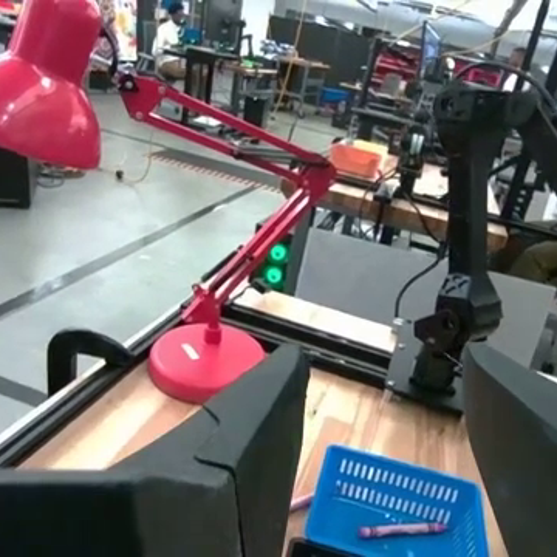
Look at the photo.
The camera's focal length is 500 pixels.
If the gripper ignored the item closer to the image's top edge, which of the red lamp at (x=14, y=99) or the pink crayon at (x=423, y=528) would it pick?
The pink crayon
Would the claim 'the red lamp sits to the left of the pink crayon from the camera's view' be a mistake?
No
Numbering the items starting from the image's left edge, which gets number 1, the red lamp or the pink crayon?
The red lamp
